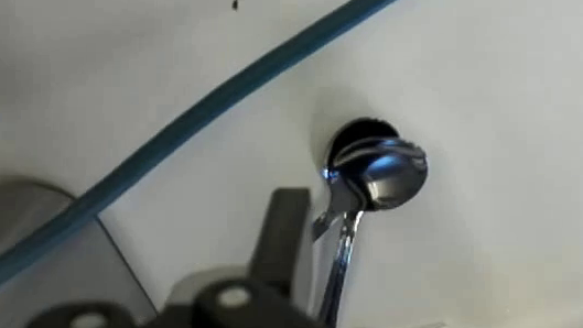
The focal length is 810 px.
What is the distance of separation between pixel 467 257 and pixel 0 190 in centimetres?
21.5

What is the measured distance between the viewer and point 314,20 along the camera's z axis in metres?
0.317

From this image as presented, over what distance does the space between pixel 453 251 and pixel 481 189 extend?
3.5cm

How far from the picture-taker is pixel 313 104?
1.105 feet

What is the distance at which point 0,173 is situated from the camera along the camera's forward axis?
38.9 centimetres

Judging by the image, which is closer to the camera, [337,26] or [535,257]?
[337,26]

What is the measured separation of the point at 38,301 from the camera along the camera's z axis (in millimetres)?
340

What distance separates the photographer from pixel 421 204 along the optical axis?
35.0cm

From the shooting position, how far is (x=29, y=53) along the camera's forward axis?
35.2 cm

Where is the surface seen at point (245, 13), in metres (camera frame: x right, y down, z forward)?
(-0.018, -0.060, 0.322)

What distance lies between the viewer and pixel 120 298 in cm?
38.6

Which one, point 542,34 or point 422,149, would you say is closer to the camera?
point 542,34

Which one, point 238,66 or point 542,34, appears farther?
point 238,66

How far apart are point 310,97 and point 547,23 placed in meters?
0.100

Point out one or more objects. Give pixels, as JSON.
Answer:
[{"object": "blue cable", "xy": [347, 15]}]

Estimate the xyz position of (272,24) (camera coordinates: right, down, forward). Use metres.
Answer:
(-0.007, -0.056, 0.322)

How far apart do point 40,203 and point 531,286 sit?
22.1cm

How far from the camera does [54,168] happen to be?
1.247ft
